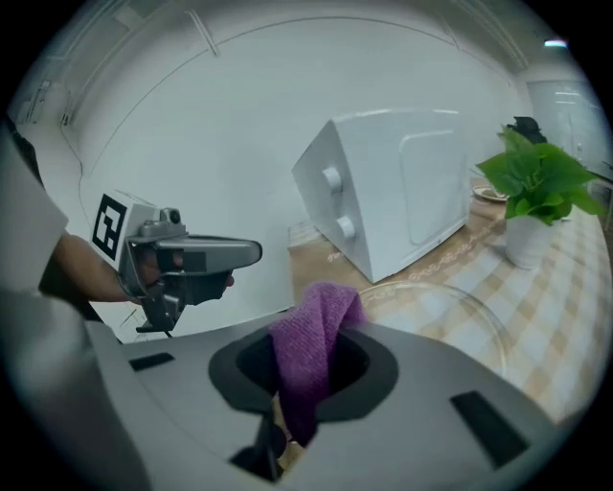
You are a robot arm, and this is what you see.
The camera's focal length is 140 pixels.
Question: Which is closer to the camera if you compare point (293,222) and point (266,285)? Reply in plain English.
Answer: Point (293,222) is closest.

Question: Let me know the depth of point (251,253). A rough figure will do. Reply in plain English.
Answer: Roughly 0.14 meters from the viewpoint.

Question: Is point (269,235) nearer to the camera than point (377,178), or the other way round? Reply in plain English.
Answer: That's point (377,178).

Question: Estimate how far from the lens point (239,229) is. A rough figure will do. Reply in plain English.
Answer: Close to 0.89 meters.

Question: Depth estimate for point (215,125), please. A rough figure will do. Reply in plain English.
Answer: 0.63 meters.

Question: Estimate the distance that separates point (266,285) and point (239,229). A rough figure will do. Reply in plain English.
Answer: About 0.47 meters apart.

